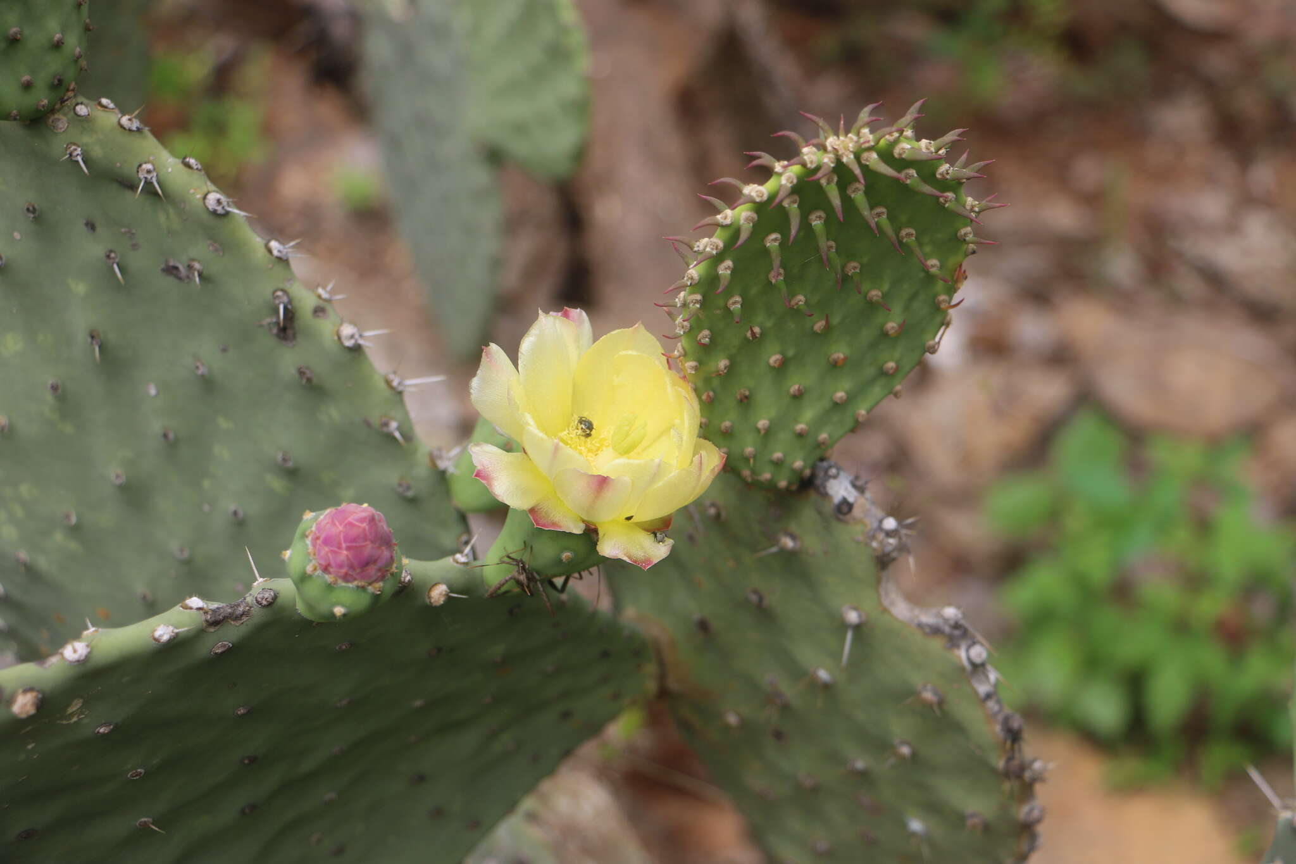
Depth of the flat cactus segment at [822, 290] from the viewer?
43.1 cm.

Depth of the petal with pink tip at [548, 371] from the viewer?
38.9 cm.

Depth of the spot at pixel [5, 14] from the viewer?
41.9 cm.

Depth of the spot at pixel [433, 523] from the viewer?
50.4 cm.

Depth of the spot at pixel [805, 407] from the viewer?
45.2 cm.

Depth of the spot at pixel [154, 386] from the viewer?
48.1 cm.

